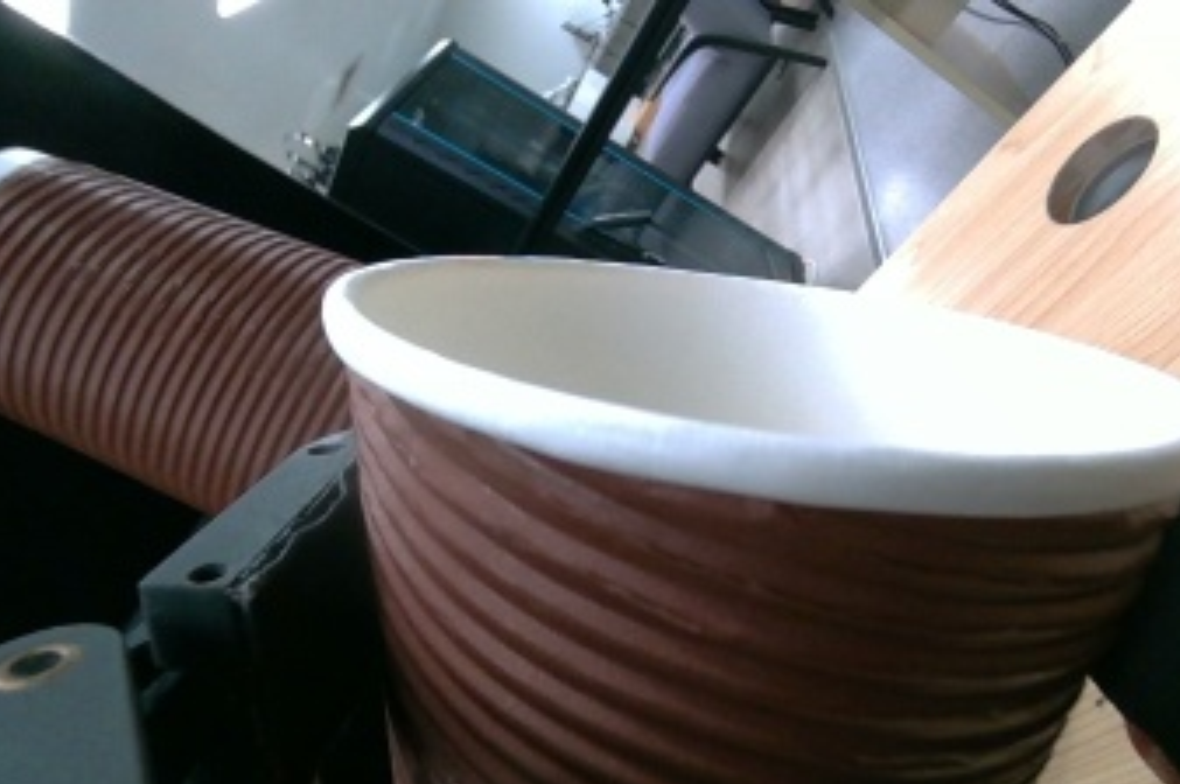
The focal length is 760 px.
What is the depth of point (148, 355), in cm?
17.2
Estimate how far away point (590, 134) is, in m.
1.052
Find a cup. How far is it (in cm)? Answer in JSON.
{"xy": [758, 579], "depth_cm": 4.9}
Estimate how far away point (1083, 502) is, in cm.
5.0
